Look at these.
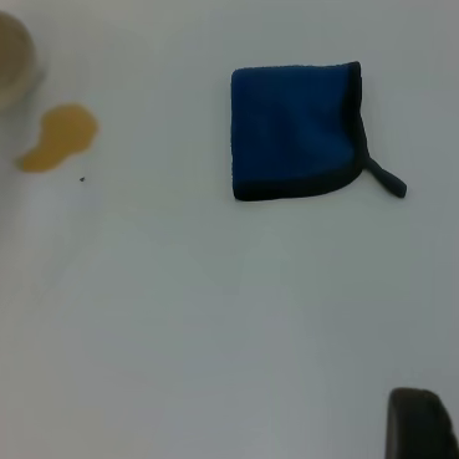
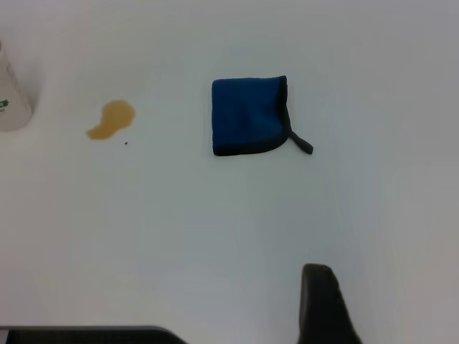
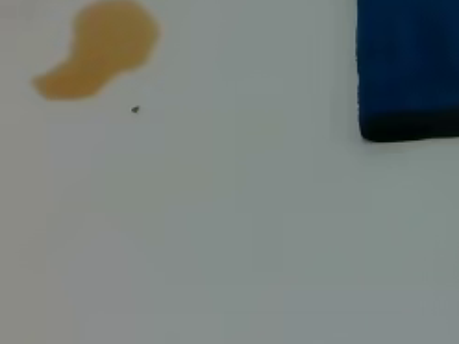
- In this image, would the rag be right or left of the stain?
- right
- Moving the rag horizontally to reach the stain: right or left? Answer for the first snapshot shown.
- left
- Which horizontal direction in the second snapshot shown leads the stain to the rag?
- right
